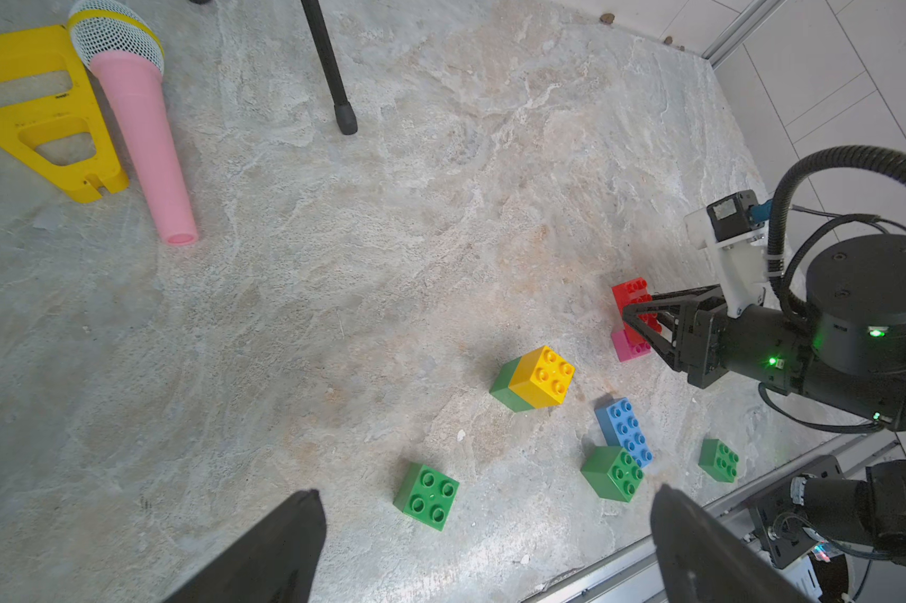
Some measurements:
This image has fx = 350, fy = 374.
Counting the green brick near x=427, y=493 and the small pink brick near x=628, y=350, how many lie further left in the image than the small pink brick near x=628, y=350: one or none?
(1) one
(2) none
1

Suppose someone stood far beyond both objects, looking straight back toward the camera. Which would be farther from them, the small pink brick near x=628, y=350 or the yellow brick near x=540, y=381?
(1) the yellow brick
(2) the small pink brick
1

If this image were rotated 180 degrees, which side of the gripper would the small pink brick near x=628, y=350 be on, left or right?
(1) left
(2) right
1

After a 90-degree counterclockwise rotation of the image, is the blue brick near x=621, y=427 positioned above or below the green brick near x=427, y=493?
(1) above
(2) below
1

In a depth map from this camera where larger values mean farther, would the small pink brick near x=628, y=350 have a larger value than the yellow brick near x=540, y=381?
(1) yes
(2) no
1

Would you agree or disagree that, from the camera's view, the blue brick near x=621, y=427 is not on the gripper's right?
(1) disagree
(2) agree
1

